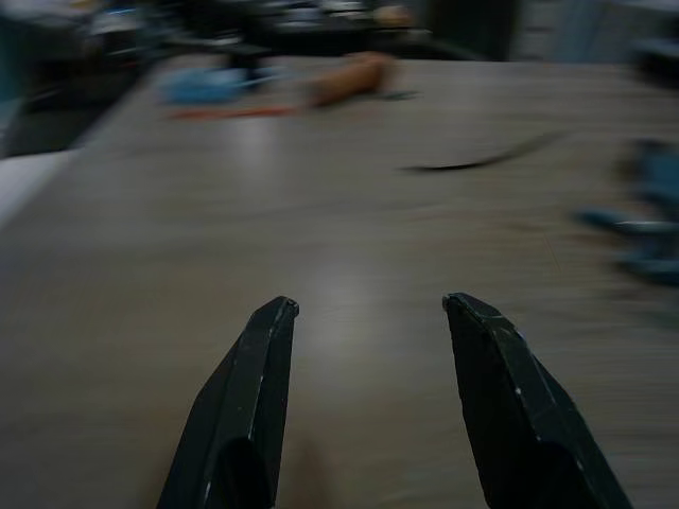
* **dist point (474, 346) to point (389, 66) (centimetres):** 51.0
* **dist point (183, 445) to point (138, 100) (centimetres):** 52.7
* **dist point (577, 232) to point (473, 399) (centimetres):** 25.3
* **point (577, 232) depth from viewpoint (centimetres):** 30.1
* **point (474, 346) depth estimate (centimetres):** 9.2
